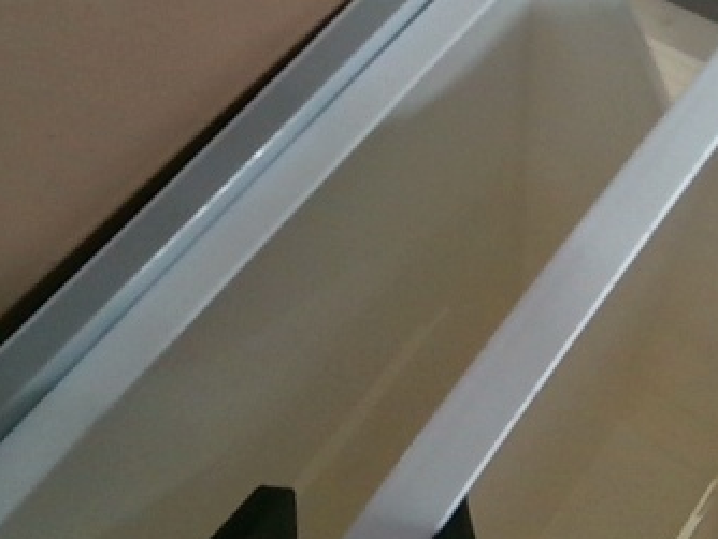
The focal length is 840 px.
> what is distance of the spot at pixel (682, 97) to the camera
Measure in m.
approx. 0.170 metres
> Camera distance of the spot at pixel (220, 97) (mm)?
approx. 180 millimetres
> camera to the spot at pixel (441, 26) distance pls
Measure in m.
approx. 0.190 metres
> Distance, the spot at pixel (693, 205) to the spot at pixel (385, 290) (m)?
approx. 0.101 metres
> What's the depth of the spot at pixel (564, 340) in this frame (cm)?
approx. 14.7 centimetres
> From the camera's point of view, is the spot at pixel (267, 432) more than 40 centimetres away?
no
